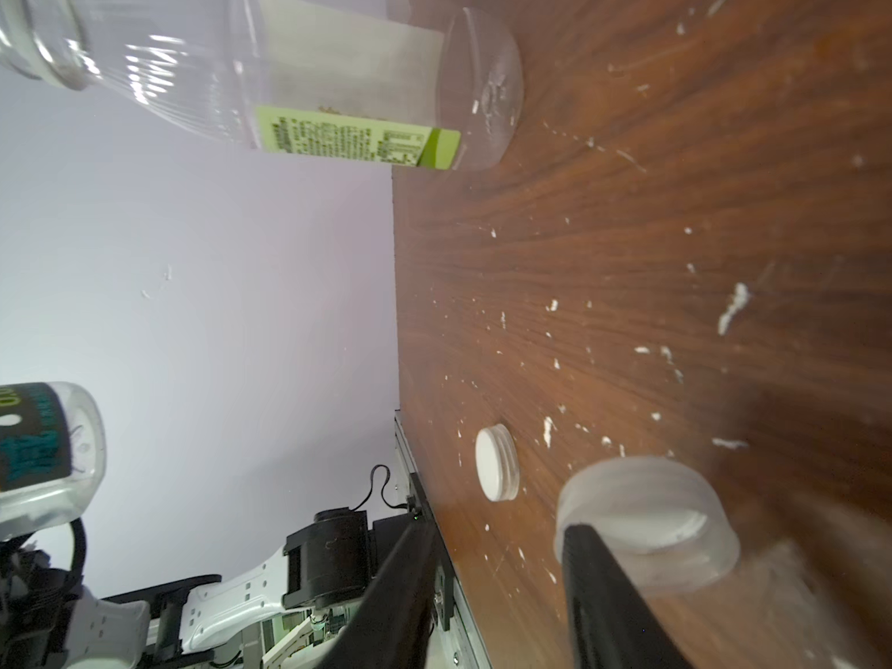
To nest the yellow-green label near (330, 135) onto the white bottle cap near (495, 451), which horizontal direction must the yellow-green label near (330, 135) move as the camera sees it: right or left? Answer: right
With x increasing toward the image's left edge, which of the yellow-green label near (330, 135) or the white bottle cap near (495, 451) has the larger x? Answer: the yellow-green label
